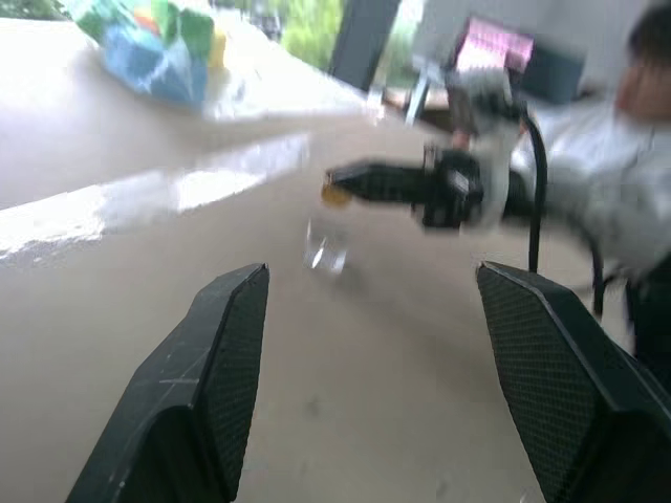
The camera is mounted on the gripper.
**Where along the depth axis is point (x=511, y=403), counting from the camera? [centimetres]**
8.6 cm.

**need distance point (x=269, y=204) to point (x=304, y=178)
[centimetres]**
7.1 cm.

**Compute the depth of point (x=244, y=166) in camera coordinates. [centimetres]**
40.1 cm.

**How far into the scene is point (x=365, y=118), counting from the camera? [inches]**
24.7 in.

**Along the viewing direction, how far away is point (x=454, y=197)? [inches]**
11.5 in.

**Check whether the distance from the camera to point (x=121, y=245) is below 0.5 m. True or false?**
True.

